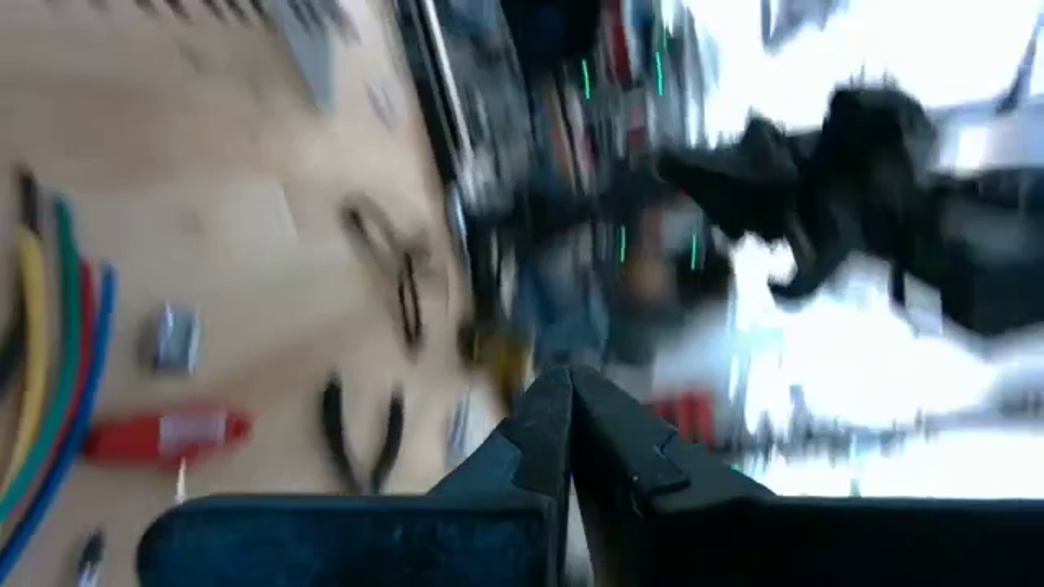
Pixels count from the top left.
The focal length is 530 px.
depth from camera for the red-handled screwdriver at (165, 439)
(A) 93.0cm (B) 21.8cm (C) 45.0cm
B
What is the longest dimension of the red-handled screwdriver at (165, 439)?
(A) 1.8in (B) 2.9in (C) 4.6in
B
